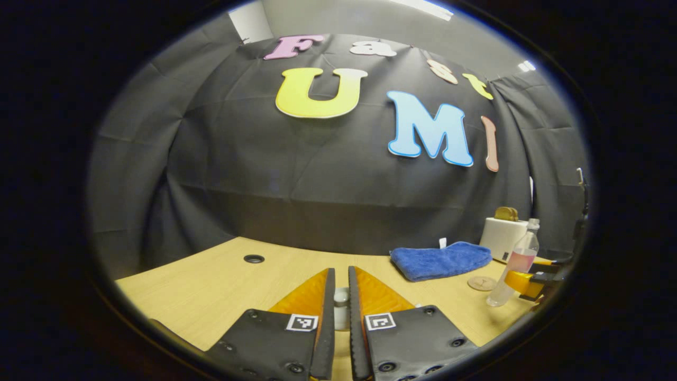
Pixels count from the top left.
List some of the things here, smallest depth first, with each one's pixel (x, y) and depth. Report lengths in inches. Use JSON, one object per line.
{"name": "blue towel", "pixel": [458, 257], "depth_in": 16.1}
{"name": "yellow letter", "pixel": [292, 99], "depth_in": 20.5}
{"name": "blue letter", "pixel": [411, 116], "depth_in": 20.9}

